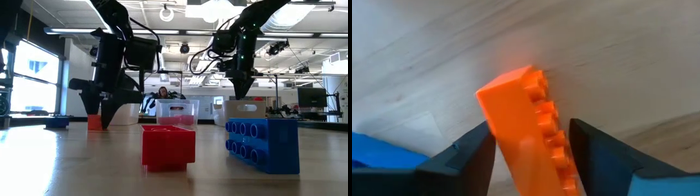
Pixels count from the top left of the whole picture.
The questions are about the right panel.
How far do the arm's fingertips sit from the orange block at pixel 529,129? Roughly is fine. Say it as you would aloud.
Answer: Three centimetres.
